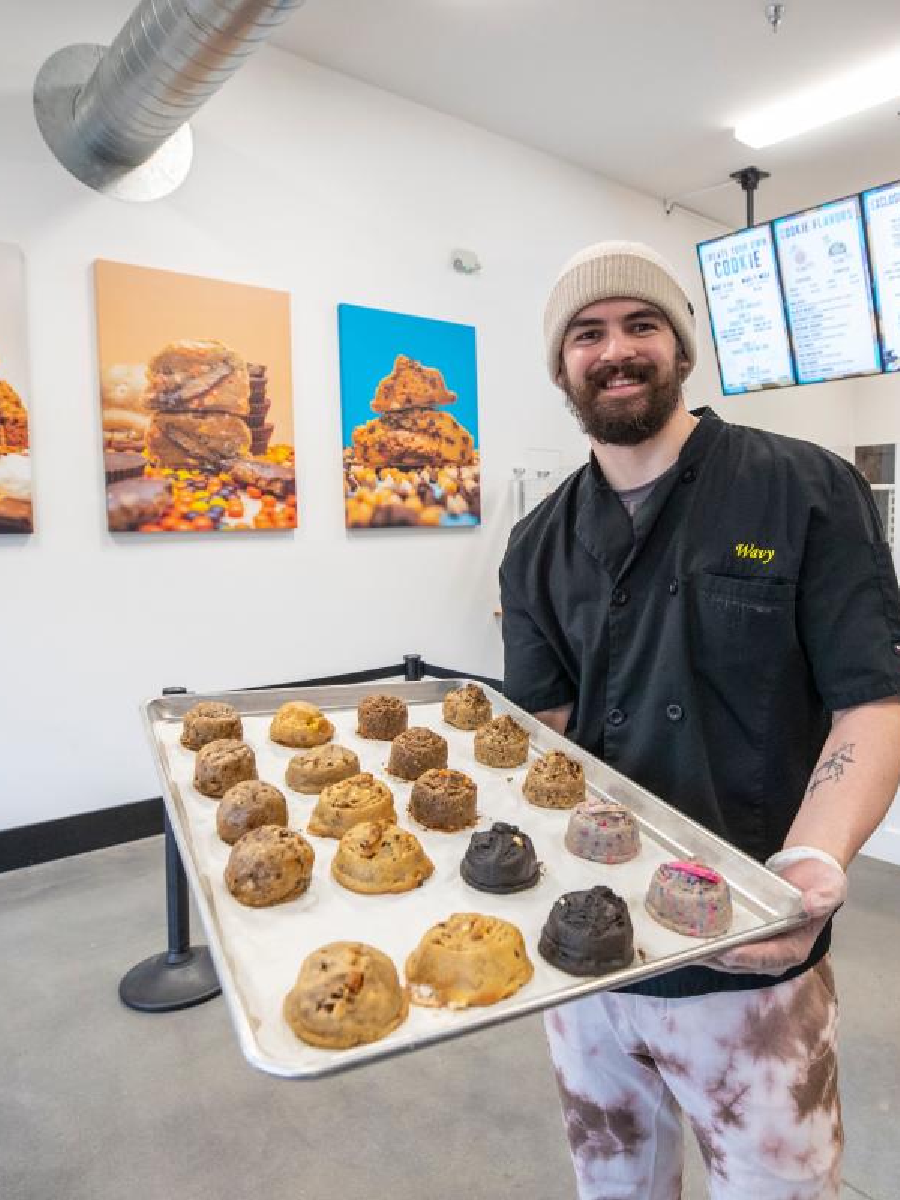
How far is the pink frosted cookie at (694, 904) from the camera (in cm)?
100.0
